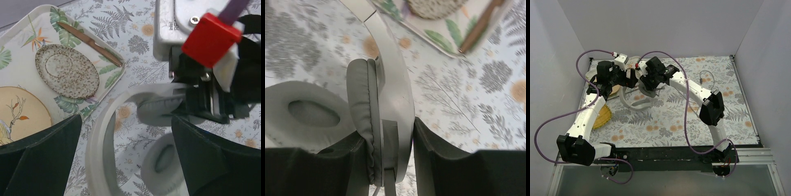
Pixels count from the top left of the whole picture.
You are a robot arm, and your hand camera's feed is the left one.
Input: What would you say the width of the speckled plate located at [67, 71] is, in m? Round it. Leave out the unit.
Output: 0.12
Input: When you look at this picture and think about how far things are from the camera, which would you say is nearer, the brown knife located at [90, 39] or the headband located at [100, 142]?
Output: headband
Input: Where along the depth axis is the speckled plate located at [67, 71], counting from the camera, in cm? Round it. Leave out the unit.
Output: 40
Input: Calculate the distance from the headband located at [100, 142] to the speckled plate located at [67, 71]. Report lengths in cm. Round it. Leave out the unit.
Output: 28
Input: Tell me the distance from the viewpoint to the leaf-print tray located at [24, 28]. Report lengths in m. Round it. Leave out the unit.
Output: 0.43
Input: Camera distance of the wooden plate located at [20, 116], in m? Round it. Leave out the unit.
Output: 0.36
